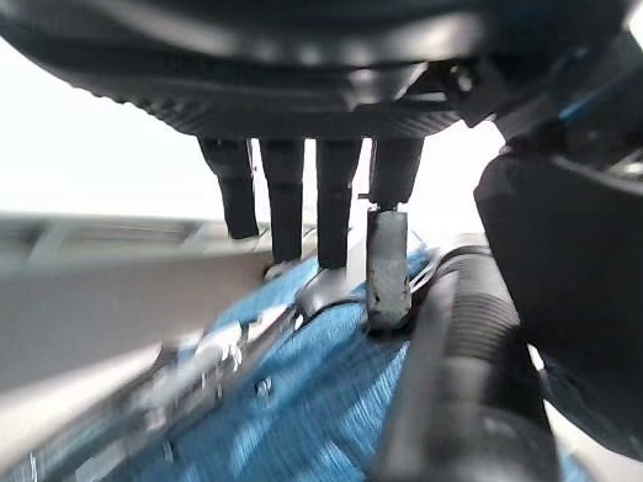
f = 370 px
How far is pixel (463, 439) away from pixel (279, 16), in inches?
3.3 inches
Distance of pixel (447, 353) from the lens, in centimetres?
11.4 centimetres
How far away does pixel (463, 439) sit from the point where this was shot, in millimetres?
78 millimetres
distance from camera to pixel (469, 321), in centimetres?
14.0 centimetres
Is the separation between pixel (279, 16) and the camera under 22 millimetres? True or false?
false
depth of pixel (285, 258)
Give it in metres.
0.128 metres
